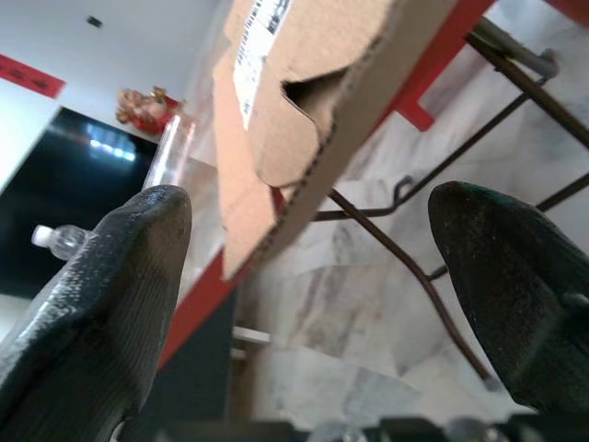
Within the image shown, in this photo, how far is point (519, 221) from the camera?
7.0 centimetres

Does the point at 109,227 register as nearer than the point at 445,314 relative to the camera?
Yes

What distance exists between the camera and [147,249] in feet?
0.220

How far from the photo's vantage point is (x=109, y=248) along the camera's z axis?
6.3cm

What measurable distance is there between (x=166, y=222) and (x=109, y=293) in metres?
0.024

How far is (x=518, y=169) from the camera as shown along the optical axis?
859 mm

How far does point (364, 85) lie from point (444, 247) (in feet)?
0.149

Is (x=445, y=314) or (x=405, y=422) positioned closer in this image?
(x=405, y=422)

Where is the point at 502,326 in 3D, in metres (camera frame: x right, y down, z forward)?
(0.040, 0.021, 0.071)

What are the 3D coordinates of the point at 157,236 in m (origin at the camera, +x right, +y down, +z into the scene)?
(-0.027, 0.003, 0.072)

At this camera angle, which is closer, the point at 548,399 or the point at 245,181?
the point at 548,399

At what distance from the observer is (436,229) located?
0.098 meters

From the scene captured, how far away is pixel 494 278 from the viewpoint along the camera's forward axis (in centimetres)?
7.2

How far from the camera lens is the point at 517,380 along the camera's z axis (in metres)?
0.068

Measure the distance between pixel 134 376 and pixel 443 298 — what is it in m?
0.951

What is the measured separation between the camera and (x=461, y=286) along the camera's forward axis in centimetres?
8.7

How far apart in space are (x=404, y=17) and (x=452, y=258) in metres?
0.054

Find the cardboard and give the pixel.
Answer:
[294,83]
